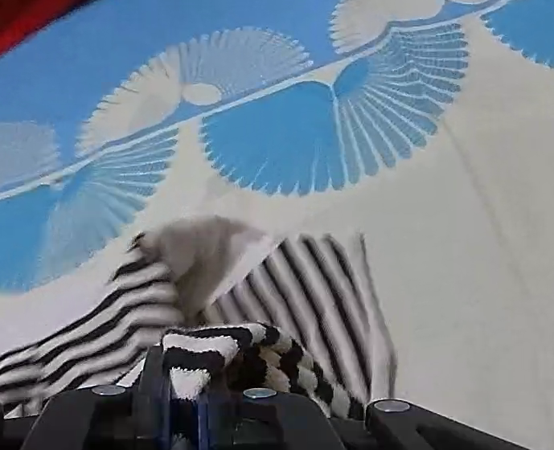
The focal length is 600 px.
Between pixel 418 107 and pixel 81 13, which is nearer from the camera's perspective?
pixel 418 107

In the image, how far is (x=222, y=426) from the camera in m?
0.095

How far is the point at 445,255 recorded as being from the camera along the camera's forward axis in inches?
15.22

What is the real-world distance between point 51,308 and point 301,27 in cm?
38.4

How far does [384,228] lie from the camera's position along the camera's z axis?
0.420 meters

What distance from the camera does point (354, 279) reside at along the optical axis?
15.58 inches

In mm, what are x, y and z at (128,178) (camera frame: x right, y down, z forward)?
(-145, -45, 576)

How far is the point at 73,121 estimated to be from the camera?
0.687 metres

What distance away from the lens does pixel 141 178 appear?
0.568 metres

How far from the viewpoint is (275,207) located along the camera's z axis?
0.474 metres

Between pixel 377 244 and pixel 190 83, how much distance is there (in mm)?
323

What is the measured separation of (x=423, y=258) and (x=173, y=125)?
31.6cm

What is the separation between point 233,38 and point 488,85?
31.4cm

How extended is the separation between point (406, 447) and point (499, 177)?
1.187ft

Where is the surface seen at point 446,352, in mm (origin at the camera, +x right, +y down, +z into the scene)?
(102, 74, 342)

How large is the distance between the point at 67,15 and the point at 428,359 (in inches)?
32.50

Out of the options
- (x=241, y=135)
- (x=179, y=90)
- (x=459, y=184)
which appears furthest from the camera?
(x=179, y=90)

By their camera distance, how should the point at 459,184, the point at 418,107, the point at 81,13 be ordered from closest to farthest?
the point at 459,184 < the point at 418,107 < the point at 81,13

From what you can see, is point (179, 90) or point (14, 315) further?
point (179, 90)

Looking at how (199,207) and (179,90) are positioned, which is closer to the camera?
(199,207)

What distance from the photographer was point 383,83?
0.517 m

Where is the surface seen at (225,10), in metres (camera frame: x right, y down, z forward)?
(-0.059, -0.266, 0.713)

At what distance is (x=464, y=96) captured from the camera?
469 millimetres
